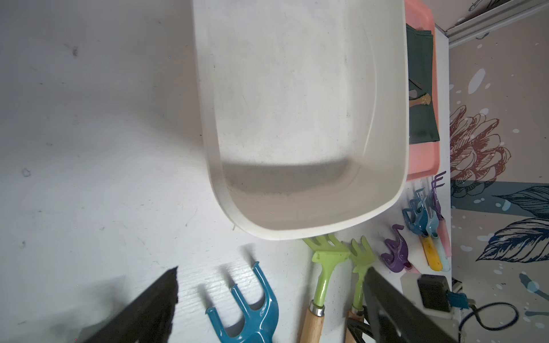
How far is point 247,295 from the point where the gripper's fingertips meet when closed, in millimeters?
164

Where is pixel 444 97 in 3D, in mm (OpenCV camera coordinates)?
(494, -186, 547)

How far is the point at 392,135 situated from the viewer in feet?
0.919

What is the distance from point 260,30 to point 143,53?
0.134 m

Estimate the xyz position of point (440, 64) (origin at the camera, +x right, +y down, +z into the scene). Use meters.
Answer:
(0.467, -0.268, 0.531)

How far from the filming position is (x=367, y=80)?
30.5 centimetres

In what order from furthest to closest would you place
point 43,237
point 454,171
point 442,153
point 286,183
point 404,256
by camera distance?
point 454,171
point 442,153
point 404,256
point 286,183
point 43,237

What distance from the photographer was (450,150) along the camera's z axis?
0.629 metres

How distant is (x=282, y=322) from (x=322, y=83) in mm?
319

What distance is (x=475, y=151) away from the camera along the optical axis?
0.581 meters

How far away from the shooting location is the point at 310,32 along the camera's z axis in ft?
0.913

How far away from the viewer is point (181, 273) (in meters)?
0.191

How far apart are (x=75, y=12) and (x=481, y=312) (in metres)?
1.041

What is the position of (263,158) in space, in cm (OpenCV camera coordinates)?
(-0.9, -1.0, 23.6)

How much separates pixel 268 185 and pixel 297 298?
0.156 m

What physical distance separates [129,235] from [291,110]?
0.717 feet

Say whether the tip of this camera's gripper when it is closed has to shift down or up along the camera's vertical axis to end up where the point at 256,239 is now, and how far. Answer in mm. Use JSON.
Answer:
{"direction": "down", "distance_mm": 32}

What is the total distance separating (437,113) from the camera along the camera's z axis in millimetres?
487

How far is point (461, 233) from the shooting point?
0.611 meters

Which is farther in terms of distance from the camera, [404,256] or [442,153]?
[442,153]

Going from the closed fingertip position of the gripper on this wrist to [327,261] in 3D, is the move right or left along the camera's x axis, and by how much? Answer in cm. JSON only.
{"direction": "right", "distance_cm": 7.3}

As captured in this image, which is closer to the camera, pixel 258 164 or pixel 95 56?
pixel 95 56

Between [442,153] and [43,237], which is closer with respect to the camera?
[43,237]

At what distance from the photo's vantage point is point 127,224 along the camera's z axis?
16.9cm

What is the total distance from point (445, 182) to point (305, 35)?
56.7 cm

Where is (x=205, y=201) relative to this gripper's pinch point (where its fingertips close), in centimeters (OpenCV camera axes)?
(-7.0, -1.7, 10.8)

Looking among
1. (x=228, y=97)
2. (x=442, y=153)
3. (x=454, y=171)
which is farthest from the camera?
(x=454, y=171)
